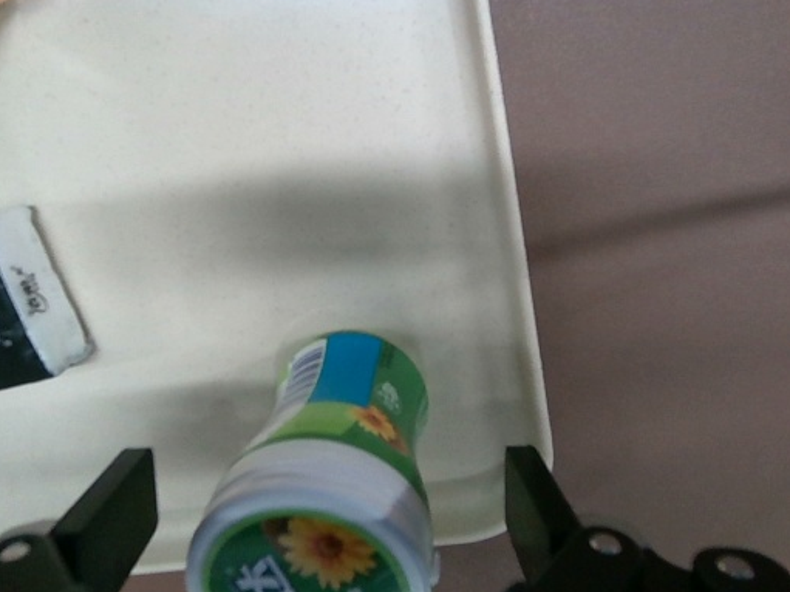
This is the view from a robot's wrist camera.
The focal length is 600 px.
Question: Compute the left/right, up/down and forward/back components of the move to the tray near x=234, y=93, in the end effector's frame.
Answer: 3.3 centimeters left, 9.6 centimeters up and 3.8 centimeters forward

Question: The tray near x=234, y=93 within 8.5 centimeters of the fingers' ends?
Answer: no

